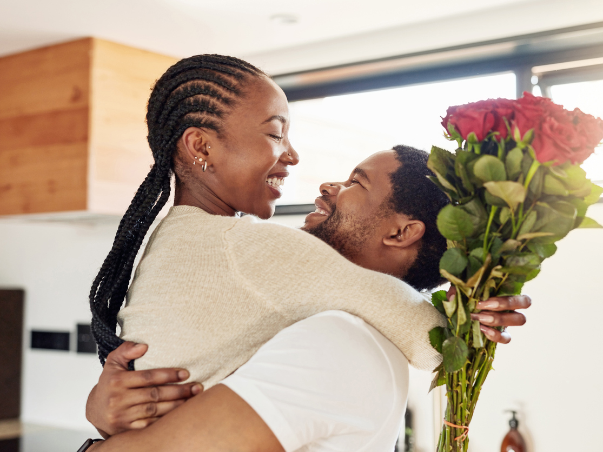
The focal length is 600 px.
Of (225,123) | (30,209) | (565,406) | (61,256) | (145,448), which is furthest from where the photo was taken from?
(61,256)

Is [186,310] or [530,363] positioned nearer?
[186,310]

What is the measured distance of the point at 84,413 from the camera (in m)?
3.15

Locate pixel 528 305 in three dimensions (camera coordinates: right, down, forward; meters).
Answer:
(0.35, 0.12, 0.92)

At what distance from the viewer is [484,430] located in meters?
2.33

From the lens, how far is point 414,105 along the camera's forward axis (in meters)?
2.74

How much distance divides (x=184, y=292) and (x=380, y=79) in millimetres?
2161

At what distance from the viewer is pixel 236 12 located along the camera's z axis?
2359 millimetres

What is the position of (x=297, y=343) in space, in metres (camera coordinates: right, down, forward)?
(0.00, 0.15, 0.78)

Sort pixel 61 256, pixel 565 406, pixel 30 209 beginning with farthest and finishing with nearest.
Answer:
1. pixel 61 256
2. pixel 30 209
3. pixel 565 406

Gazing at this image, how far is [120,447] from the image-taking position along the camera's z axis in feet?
2.68

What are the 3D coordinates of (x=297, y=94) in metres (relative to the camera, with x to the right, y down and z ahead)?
(-0.02, -0.67, 3.06)

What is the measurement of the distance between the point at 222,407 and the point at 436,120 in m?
2.15

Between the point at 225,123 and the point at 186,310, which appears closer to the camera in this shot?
the point at 186,310

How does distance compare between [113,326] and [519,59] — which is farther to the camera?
[519,59]

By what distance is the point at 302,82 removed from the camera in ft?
9.72

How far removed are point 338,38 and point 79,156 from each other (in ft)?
4.14

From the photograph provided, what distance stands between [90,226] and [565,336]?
237cm

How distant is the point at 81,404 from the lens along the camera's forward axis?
3.18 metres

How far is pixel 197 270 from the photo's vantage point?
86cm

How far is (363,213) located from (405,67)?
1662 millimetres

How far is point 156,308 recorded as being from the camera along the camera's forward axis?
2.88 ft

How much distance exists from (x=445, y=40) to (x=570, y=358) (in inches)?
53.9
